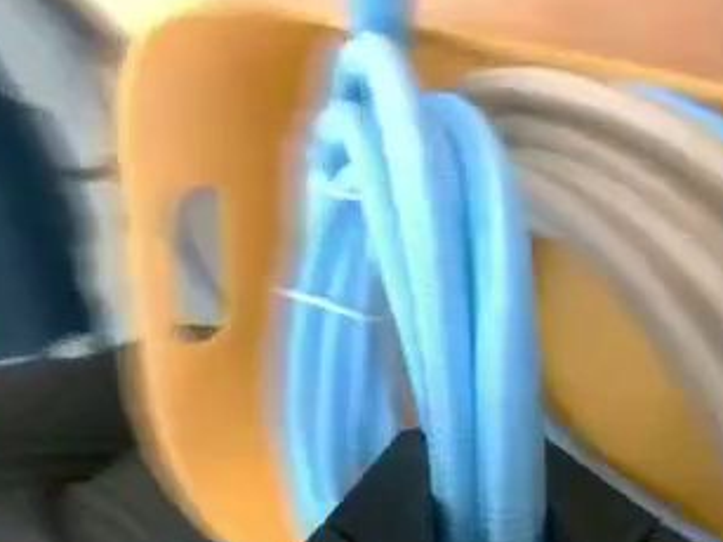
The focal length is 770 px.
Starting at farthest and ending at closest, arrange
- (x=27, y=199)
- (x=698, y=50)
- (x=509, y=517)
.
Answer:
(x=27, y=199) > (x=698, y=50) > (x=509, y=517)

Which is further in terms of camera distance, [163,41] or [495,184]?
[163,41]

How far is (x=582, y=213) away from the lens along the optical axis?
5.37 inches

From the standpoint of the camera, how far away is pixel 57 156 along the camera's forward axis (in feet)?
3.843

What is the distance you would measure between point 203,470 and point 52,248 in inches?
41.92

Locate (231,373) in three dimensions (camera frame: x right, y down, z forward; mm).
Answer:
(-32, 26, 188)

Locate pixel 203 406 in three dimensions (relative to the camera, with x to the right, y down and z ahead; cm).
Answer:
(-3.8, 3.3, 18.4)

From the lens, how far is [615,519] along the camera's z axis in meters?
0.072

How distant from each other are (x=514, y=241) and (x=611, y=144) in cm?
5.8

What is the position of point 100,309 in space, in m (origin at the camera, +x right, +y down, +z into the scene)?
(-0.407, 0.063, 1.202)

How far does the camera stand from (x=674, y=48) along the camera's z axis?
6.30 inches

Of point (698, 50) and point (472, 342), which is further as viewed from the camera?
point (698, 50)

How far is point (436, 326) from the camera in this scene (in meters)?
0.085

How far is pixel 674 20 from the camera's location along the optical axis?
157 millimetres

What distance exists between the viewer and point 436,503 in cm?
8.2

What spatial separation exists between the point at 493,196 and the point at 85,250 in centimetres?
118.7

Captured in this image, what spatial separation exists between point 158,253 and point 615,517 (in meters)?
0.134

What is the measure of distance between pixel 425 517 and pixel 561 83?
8.9cm

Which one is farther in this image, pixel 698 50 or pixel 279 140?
pixel 279 140

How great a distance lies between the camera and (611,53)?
0.170 meters

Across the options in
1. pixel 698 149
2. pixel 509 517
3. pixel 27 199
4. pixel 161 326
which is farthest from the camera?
pixel 27 199

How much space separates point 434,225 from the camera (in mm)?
88
